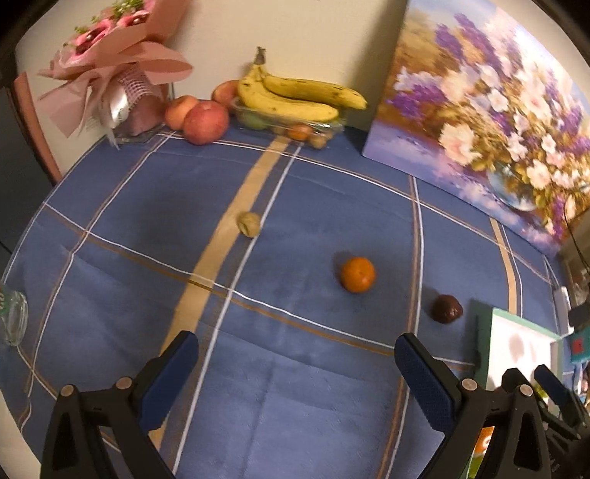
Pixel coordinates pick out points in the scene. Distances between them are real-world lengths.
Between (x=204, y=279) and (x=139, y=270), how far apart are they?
80 millimetres

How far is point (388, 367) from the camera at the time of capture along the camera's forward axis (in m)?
0.195

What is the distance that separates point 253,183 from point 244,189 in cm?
1.6

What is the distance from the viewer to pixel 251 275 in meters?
0.232

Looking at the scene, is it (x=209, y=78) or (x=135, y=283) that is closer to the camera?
(x=135, y=283)

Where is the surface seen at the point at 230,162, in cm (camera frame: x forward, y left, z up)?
(32.3, 9.3, 11.4)

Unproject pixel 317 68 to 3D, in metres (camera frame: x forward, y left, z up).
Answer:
(0.340, -0.039, 0.307)

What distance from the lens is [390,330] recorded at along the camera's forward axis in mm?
217

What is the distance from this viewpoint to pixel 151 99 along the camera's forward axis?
301 mm

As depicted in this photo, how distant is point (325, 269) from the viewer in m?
0.246

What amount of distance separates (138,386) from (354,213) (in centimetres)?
28.3

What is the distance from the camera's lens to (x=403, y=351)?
9.2cm

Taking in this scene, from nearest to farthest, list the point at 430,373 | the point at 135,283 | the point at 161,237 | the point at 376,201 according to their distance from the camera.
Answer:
1. the point at 430,373
2. the point at 135,283
3. the point at 161,237
4. the point at 376,201

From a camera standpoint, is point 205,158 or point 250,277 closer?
point 250,277

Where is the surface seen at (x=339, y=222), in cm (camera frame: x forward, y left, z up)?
(28.2, -5.4, 2.1)

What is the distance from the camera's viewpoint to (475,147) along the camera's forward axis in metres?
0.292

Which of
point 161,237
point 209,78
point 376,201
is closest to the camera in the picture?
point 161,237

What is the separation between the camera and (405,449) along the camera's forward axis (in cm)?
14.4

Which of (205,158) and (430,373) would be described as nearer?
(430,373)

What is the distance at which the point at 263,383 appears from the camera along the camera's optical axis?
17.6 cm

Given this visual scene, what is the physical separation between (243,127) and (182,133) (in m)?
0.114

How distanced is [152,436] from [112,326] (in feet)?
0.387

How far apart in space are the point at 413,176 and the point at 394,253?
0.603ft
